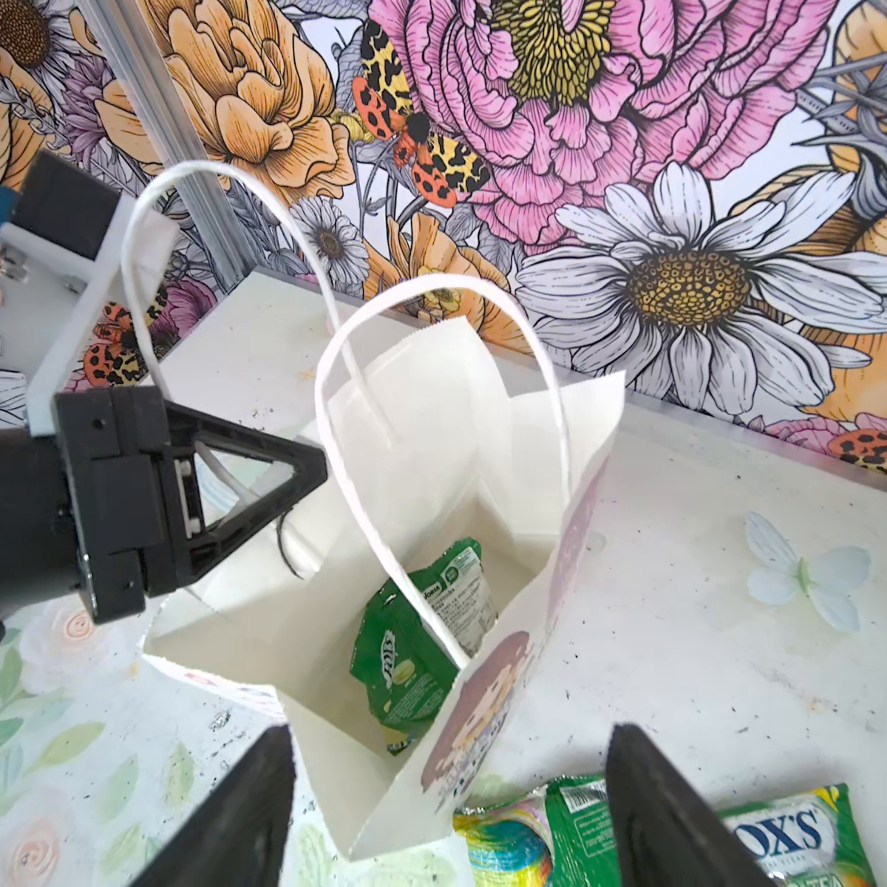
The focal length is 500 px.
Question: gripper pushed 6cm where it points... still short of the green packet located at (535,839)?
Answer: yes

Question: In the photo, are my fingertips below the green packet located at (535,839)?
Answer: No.

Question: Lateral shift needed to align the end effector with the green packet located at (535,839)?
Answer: 5.5cm right, more or less.

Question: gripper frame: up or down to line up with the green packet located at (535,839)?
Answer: It's down.

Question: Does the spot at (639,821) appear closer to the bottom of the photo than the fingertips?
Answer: Yes.

